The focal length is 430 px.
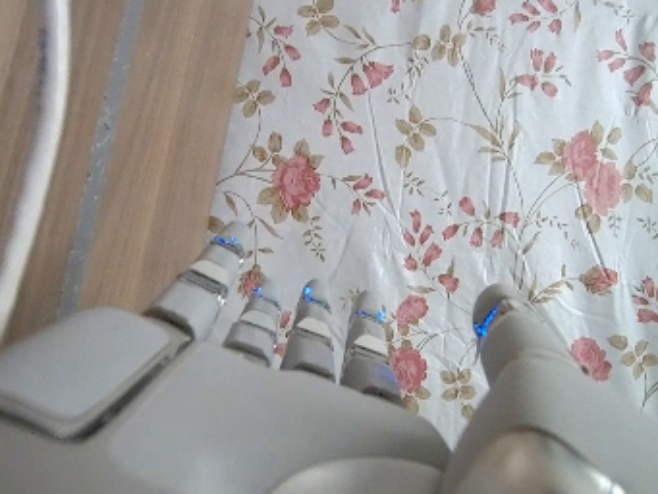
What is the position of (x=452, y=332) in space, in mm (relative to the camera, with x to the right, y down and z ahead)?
(151, 98, 517)

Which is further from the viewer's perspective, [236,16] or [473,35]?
[473,35]

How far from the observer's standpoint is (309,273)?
508 mm

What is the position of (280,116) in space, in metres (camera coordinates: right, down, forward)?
(-0.057, -0.142, 0.523)

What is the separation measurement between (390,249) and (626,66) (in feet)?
1.24

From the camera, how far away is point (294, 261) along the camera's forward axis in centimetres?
50.8

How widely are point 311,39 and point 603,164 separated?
393 millimetres

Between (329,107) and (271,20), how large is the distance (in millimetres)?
119

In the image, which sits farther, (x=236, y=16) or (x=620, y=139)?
(x=620, y=139)

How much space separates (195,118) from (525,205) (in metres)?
0.40

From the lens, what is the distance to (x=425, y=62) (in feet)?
1.78

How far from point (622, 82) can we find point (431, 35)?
254 mm

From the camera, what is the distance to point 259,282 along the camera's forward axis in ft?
1.65

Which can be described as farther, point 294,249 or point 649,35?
point 649,35

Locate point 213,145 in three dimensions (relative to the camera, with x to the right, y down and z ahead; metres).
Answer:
(-0.121, -0.097, 0.460)

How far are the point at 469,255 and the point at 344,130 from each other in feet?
0.69

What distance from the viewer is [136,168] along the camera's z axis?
272mm

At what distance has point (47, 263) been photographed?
0.20 m

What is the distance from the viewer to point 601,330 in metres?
0.53

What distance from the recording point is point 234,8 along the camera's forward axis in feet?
1.46

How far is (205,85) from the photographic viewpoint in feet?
1.28
